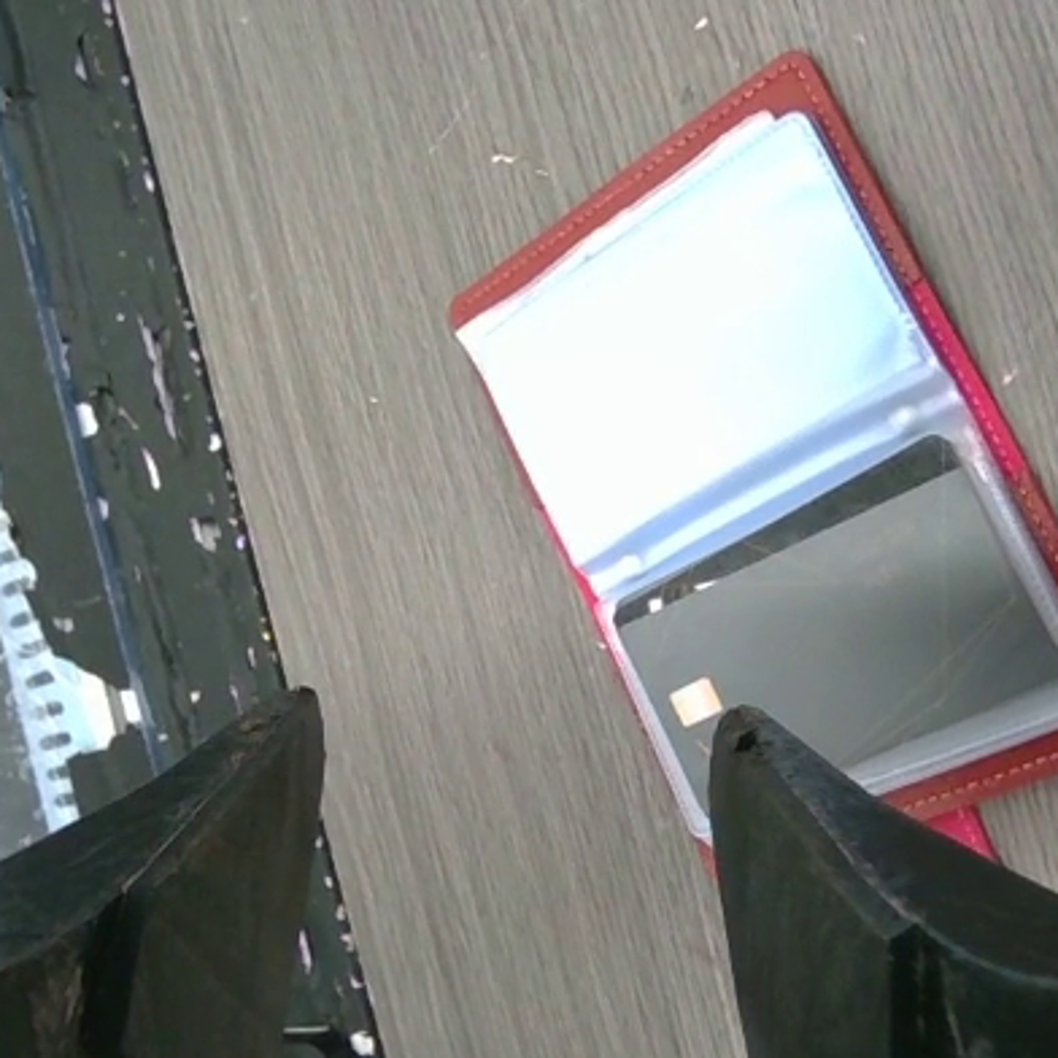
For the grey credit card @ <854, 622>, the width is 2.1 inches.
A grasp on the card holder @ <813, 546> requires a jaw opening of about 3.9 inches.
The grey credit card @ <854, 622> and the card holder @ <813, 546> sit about 0.7 inches from each other.
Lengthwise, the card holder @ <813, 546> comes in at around 6.2 inches.
